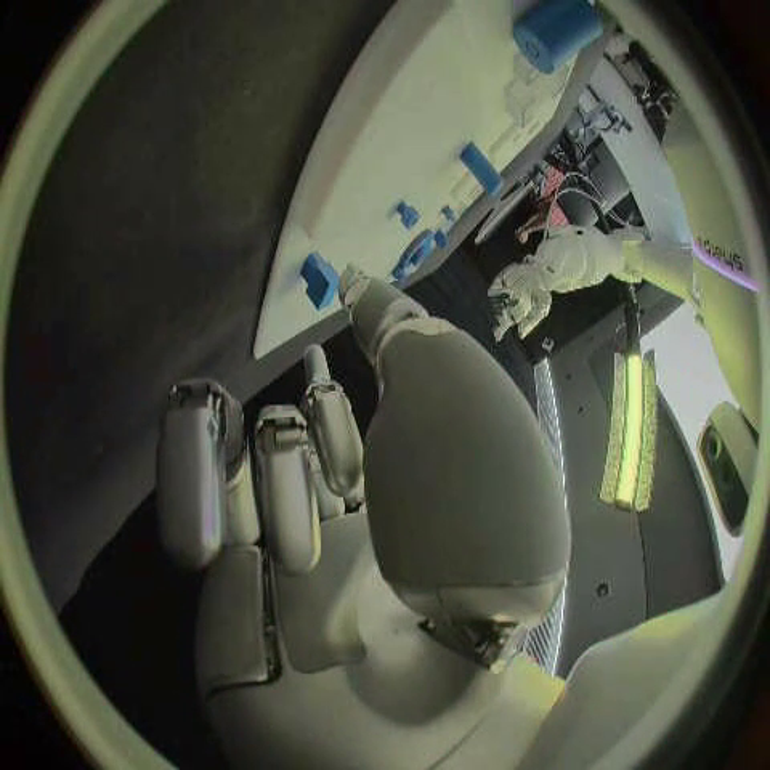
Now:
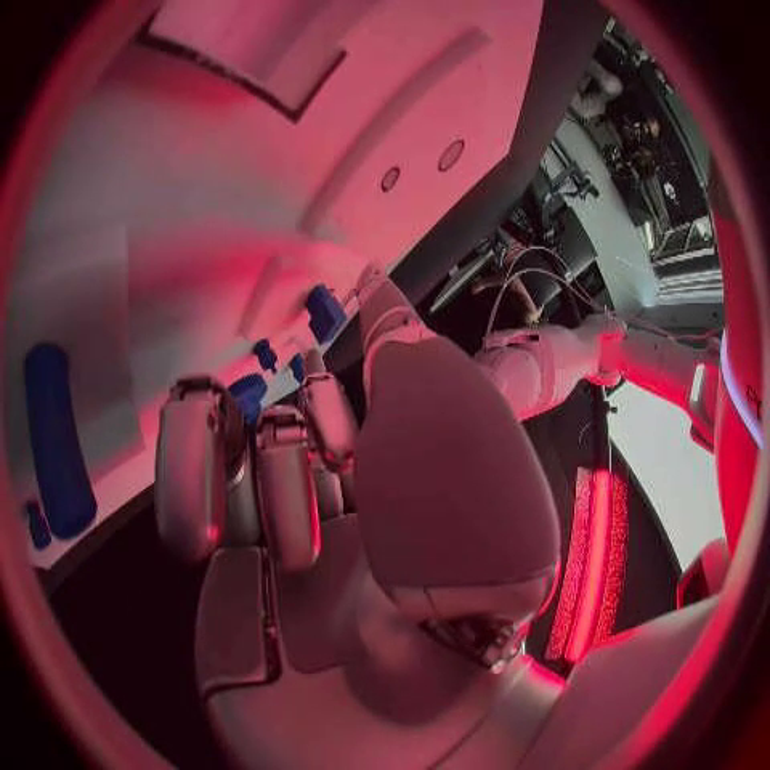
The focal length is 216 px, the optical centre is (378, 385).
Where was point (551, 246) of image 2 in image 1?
[586, 174]
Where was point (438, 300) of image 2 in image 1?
[484, 230]
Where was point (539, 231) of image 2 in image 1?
[575, 163]
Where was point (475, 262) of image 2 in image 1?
[517, 192]
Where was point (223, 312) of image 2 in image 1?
[460, 177]
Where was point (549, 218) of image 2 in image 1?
[581, 153]
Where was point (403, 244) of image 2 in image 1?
[502, 168]
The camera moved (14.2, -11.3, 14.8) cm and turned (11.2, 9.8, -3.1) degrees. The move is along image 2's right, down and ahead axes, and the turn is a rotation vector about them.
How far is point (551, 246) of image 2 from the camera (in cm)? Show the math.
Match in image 1: (586, 174)
Lens distortion: too large to triangulate
Estimated depth ≈ 40.0 cm
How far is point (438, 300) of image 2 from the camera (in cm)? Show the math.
Match in image 1: (484, 230)
Lens distortion: too large to triangulate
Estimated depth ≈ 156.6 cm
